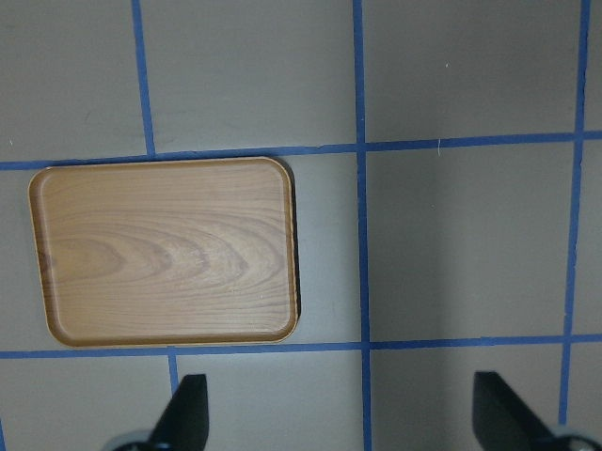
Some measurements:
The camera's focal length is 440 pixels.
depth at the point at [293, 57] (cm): 48.2
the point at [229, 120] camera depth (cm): 49.6
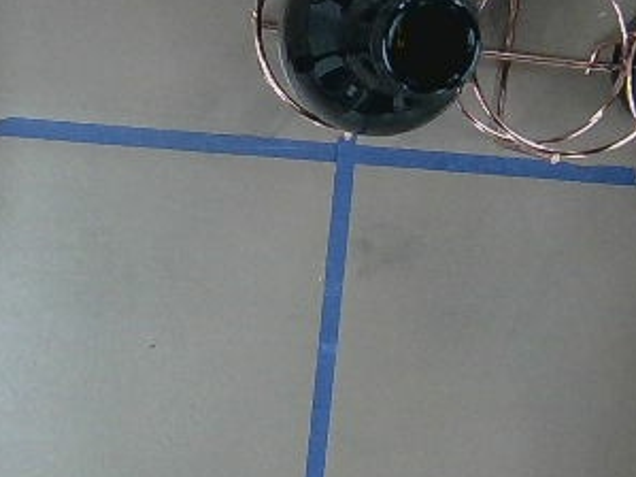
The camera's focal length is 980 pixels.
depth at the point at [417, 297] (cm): 52.4
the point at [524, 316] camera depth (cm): 52.9
